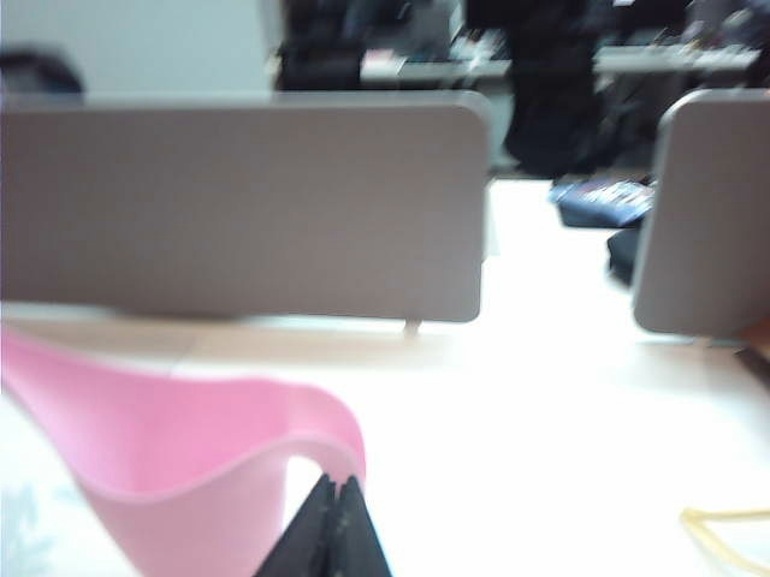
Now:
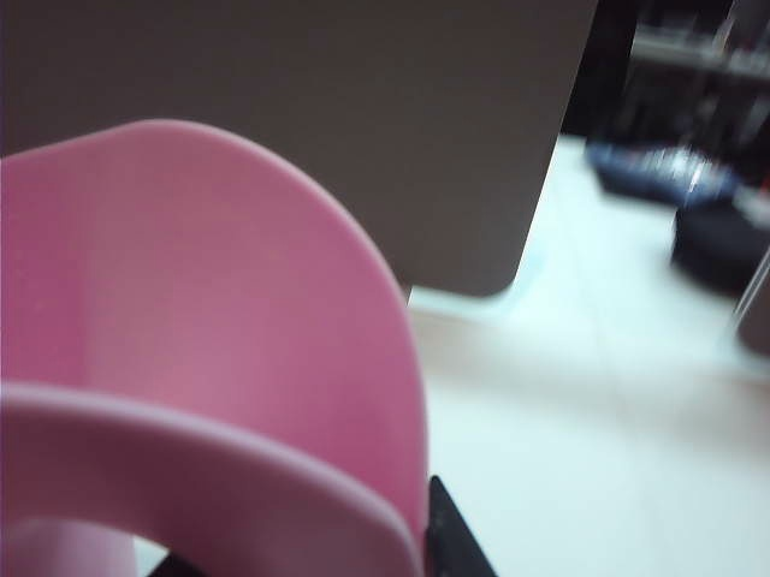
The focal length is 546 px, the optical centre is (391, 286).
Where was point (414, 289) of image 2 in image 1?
[419, 322]
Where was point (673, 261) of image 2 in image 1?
[609, 271]
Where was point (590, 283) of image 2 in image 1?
[544, 296]
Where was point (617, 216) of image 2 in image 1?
[572, 238]
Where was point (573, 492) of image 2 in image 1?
[520, 430]
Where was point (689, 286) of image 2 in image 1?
[619, 287]
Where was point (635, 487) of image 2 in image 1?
[559, 423]
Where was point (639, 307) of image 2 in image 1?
[578, 309]
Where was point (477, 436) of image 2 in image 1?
[464, 407]
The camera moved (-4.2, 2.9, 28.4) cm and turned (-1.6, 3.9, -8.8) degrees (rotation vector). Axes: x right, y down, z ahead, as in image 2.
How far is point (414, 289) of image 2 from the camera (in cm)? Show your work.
Match in image 1: (419, 322)
Lens distortion: small
With the camera's turn undone = (419, 322) rotated by (1.6, -3.9, 8.8) degrees = (377, 308)
Disparity in x = 377 − 414 = -37 px
Pixels from centre = 377 − 391 = -14 px
Depth = (focal length × move right − pixels from centre × move ahead) ÷ disparity = (546 × (-4.2) − (-14) × 28.4) ÷ (-37) = (-2293.2 − (-397.6)) ÷ (-37) = -1895.6 ÷ (-37) = 51.2 cm
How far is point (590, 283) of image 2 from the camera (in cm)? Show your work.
Match in image 1: (544, 296)
Lens distortion: small
With the camera's turn undone = (544, 296) rotated by (1.6, -3.9, 8.8) degrees = (503, 301)
Disparity in x = 503 − 590 = -87 px
Pixels from centre = 503 − 391 = 112 px
Depth = (focal length × move right − pixels from centre × move ahead) ÷ disparity = (546 × (-4.2) − 112 × 28.4) ÷ (-87) = (-2293.2 − 3180.8) ÷ (-87) = -5474 ÷ (-87) = 62.9 cm
